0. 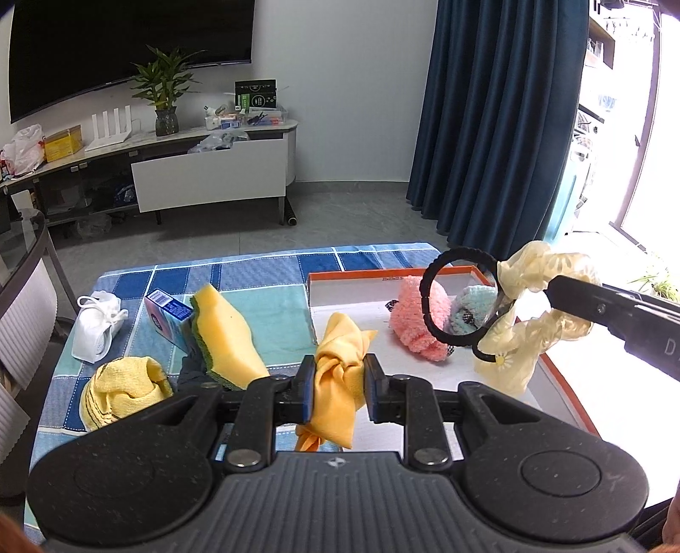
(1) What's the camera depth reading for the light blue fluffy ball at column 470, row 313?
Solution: The range from the camera to the light blue fluffy ball at column 470, row 313 is 13.0 in.
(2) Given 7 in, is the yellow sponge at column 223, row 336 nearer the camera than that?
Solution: no
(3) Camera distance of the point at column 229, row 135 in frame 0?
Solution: Looking through the camera, the point at column 229, row 135 in frame 0 is about 41.2 in away.
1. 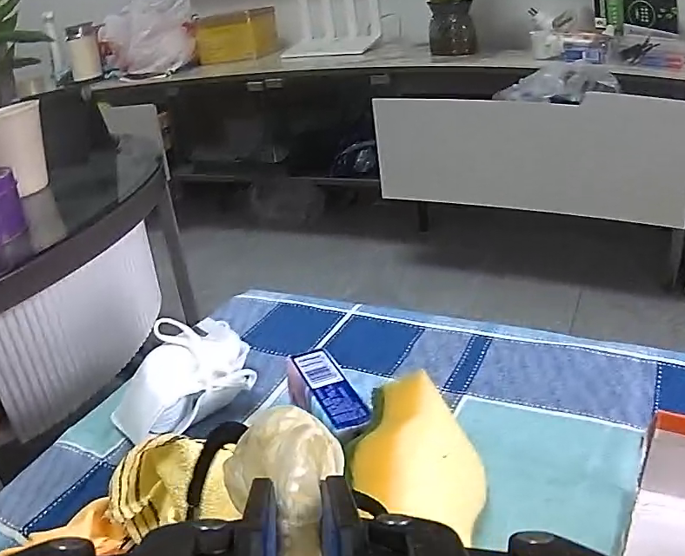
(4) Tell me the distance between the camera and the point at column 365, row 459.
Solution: From the look of it, the point at column 365, row 459 is 9.7 in from the camera.
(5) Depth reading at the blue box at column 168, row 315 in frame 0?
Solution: The distance between the lens and the blue box at column 168, row 315 in frame 0 is 11.5 in.
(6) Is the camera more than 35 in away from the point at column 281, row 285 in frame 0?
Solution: no
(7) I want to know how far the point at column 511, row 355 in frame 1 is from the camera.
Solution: From the lens, the point at column 511, row 355 in frame 1 is about 16.6 in away.
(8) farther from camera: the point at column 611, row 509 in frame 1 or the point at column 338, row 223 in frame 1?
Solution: Of the two, the point at column 611, row 509 in frame 1 and the point at column 338, row 223 in frame 1, the farther is the point at column 338, row 223 in frame 1.
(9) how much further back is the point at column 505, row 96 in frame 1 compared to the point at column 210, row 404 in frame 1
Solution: The front-to-back separation from the point at column 210, row 404 in frame 1 back to the point at column 505, row 96 in frame 1 is 30.1 in.
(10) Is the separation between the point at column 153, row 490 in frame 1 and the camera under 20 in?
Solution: yes
